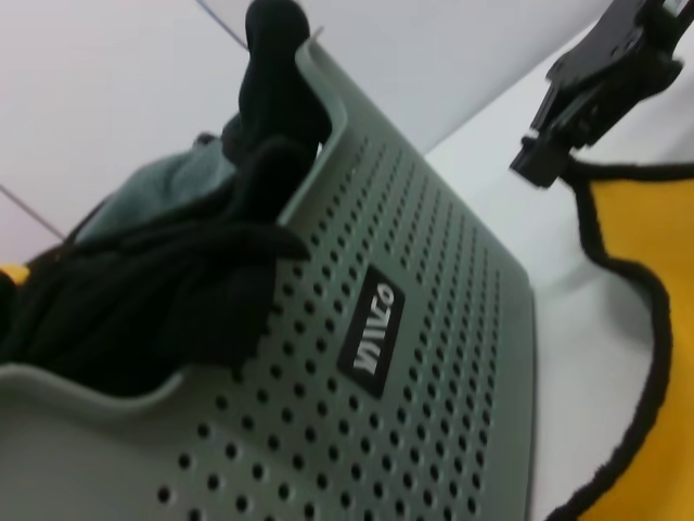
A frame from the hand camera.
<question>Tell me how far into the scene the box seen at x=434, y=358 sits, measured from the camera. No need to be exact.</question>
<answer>10 in.</answer>
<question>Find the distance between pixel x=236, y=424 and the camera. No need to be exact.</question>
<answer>7 in.</answer>
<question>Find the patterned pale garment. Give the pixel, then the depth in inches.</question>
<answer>Not found.</answer>
